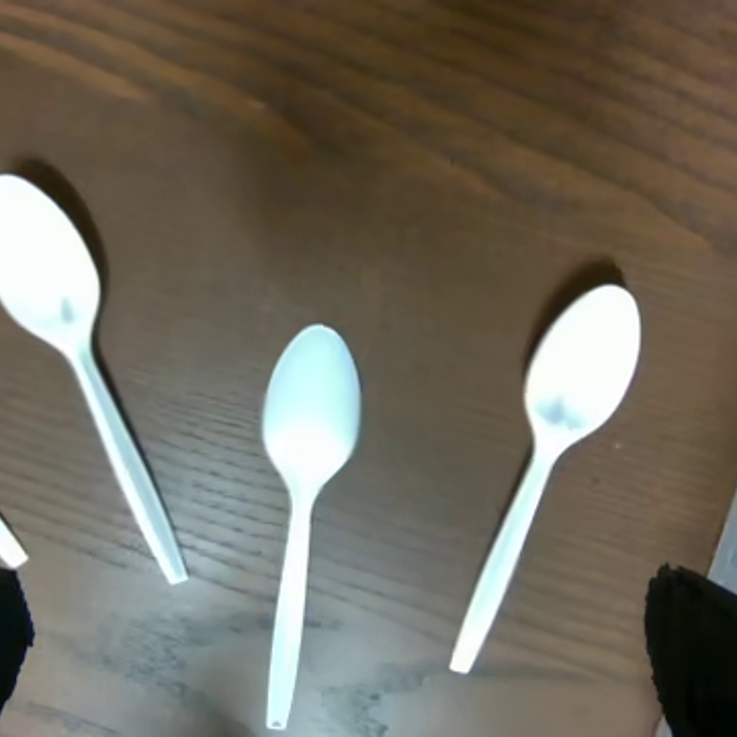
**Question:** Does the ray from the fingers go within 0.02 m of the white plastic spoon @ x=312, y=400? Write 1 for yes and 0 for no.
**Answer:** 0

